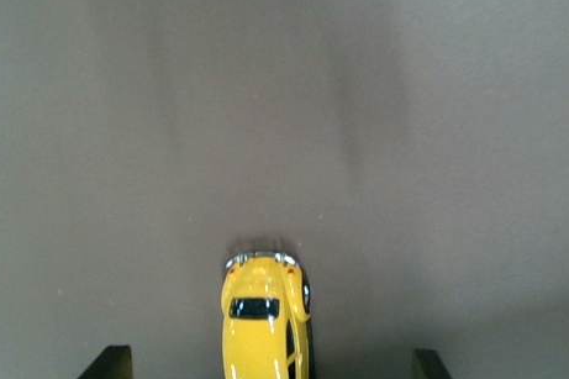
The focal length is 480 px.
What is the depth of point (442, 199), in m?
0.245
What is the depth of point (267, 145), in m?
0.260
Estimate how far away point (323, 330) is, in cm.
26.9
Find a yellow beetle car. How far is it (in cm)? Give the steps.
Position in the image: (264, 301)
Edge pixels: (222, 351), (311, 344)
Span in the image = sqrt((311 - 222)^2 + (351 - 344)^2) = 89 px
True span ≈ 4.7 cm
Depth = focal length * true span / span in the image = 480 * 4.7 / 89 = 25.3 cm
